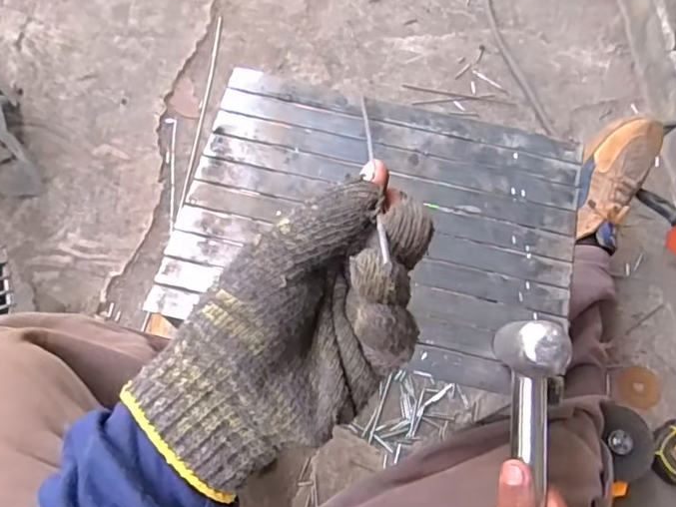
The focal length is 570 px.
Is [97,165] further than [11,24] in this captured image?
No

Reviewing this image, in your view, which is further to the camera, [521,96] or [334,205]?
[521,96]

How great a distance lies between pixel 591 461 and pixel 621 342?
389mm

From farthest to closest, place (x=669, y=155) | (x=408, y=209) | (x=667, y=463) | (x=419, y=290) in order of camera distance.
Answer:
(x=669, y=155)
(x=667, y=463)
(x=419, y=290)
(x=408, y=209)

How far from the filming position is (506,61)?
106.1cm

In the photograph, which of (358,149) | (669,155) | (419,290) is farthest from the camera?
(669,155)

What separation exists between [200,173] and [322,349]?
31.5 centimetres

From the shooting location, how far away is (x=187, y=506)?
23.7 centimetres

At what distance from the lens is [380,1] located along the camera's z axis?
1.13 metres

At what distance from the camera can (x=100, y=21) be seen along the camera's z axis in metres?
1.10

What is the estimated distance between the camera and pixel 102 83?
1053 millimetres

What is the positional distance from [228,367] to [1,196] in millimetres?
903

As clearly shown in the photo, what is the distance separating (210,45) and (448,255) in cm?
78.3

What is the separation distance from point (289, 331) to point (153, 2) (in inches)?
42.35

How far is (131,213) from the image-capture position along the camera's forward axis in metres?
0.95

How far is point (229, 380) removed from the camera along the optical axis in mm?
237

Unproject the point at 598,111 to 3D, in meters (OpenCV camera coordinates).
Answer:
(0.477, -0.260, 1.026)

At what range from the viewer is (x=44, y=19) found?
1111 millimetres

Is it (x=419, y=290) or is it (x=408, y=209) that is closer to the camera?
(x=408, y=209)

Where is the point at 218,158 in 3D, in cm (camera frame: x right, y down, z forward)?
(-10.9, -8.7, 53.0)

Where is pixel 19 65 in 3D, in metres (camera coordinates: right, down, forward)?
(-0.576, -0.341, 1.067)

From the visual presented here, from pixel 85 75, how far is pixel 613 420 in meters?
1.04

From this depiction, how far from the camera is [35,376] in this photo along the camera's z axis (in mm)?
375
